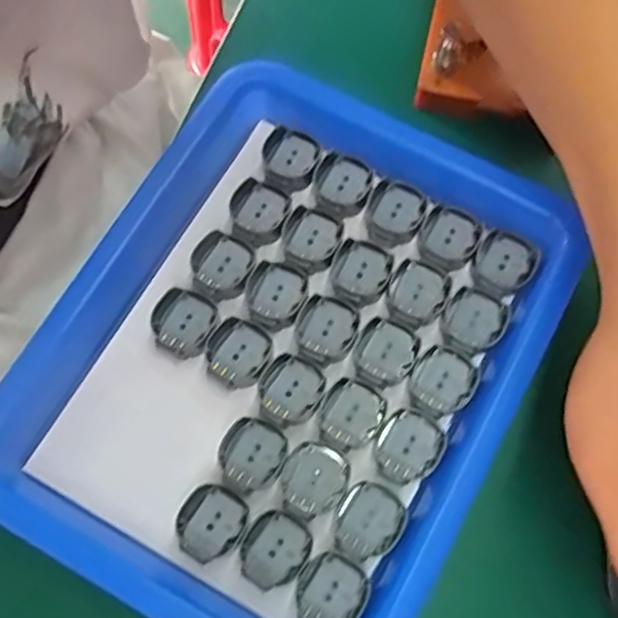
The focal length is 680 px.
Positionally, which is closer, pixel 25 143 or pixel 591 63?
pixel 591 63

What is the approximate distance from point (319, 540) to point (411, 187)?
0.15m

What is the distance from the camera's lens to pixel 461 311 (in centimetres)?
28.2

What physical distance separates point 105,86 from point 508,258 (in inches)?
8.29

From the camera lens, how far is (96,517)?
0.26 m

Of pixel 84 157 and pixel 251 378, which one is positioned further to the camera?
pixel 84 157

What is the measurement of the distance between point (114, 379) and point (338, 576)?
12.0 cm

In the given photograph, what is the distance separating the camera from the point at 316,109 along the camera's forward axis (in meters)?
0.30

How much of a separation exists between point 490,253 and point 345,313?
2.72 inches

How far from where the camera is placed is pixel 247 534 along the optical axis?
25.1 centimetres

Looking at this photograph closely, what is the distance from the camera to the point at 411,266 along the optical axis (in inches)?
11.27

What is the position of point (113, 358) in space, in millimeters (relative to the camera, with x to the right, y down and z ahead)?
(-81, 21, 282)

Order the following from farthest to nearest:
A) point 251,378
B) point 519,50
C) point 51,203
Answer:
point 51,203 → point 251,378 → point 519,50

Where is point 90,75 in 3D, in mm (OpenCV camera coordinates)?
(-106, -112, 333)

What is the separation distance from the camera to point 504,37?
25.4 centimetres

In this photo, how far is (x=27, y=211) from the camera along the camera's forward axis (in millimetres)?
373

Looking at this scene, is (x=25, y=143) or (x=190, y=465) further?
(x=25, y=143)

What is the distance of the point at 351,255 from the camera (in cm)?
29.0

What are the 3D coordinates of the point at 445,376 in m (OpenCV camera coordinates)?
(0.055, 0.027, 0.272)

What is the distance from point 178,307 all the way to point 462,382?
12.0 centimetres

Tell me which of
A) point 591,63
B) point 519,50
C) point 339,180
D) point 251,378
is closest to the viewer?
point 591,63

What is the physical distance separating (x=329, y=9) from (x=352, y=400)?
0.24 metres

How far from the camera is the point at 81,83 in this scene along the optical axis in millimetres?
337
